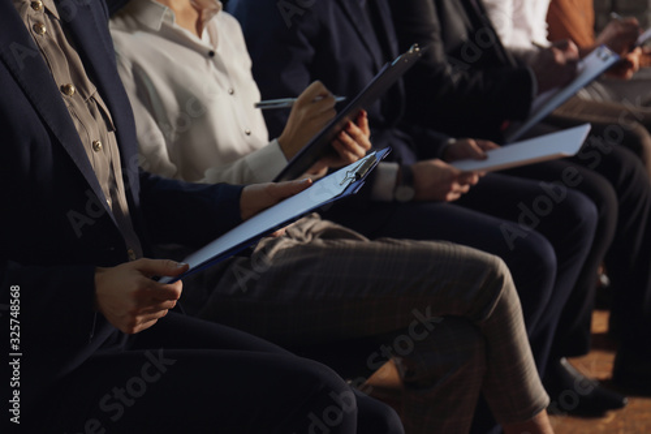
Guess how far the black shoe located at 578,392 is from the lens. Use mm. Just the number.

2404

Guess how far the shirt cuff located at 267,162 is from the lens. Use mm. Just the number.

1872

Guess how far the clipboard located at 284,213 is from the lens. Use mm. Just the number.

1397

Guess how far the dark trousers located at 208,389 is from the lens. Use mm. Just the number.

1477

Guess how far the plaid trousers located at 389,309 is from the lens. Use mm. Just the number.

1800

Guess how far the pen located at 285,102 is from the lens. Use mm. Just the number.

1941

